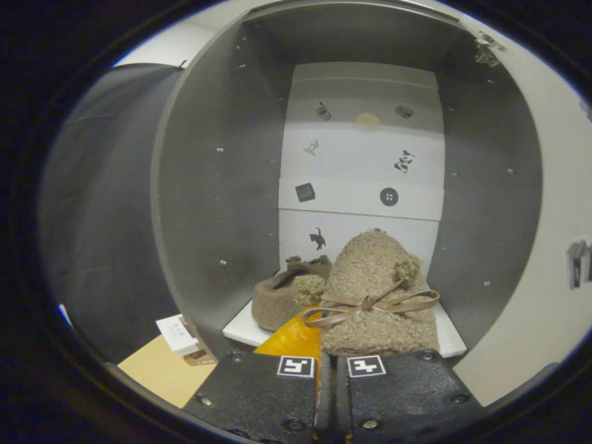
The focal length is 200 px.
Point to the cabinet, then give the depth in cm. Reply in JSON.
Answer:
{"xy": [212, 203], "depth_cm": 23.9}

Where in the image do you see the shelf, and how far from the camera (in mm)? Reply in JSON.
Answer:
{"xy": [450, 339], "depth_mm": 176}

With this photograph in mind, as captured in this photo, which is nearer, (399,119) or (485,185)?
(485,185)

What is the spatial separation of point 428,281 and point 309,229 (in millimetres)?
297

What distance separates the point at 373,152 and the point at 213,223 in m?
0.332

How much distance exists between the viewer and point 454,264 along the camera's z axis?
25.5cm

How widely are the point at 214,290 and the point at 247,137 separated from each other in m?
0.260

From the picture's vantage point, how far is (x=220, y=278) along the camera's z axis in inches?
10.12

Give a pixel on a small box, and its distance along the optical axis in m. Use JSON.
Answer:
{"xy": [177, 336], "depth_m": 0.401}

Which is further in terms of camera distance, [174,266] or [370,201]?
[370,201]

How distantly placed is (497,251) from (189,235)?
35.8 centimetres

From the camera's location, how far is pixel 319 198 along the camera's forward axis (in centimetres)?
41.7

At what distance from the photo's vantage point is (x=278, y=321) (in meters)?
0.220

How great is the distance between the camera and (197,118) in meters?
0.181

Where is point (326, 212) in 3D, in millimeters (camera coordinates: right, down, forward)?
(63, -23, 417)

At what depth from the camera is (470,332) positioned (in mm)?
151

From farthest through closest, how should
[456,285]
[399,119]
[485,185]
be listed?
[399,119]
[456,285]
[485,185]

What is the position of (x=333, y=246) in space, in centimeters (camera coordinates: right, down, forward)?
(8.0, 6.0, 42.3)

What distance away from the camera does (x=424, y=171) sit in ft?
1.112

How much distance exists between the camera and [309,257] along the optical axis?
445 millimetres
